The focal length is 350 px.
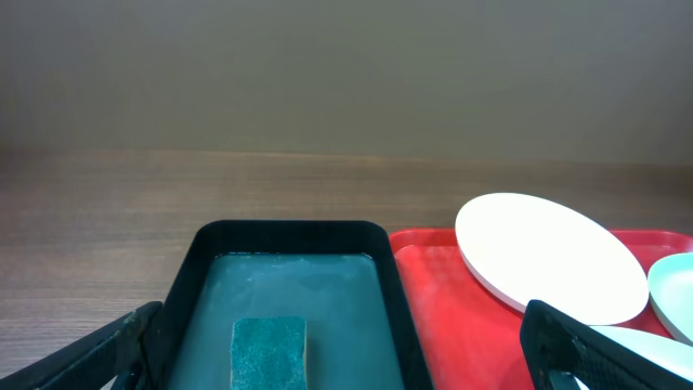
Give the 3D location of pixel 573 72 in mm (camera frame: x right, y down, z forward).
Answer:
(375, -206, 577)

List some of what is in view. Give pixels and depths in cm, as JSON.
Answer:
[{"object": "sponge", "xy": [269, 349], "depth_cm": 24.4}, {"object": "white plate", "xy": [547, 255], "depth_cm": 39.0}]

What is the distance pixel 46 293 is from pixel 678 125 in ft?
3.16

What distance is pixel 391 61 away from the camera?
551 millimetres

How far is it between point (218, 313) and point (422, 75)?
0.46m

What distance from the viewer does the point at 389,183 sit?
21.23 inches

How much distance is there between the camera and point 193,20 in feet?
1.66

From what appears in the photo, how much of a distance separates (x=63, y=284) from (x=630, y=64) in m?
0.83

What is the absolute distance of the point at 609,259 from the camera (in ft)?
1.21

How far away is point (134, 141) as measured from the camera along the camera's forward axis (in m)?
0.59

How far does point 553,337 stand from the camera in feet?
0.26

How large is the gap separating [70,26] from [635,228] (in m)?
0.84

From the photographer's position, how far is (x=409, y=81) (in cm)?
56.8

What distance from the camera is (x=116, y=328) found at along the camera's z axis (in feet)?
0.25

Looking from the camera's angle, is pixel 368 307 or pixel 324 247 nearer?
pixel 368 307

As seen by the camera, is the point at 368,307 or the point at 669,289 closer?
the point at 368,307

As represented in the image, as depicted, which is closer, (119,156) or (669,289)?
(669,289)

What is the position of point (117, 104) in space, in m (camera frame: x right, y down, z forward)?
(-0.367, -0.146, 0.557)
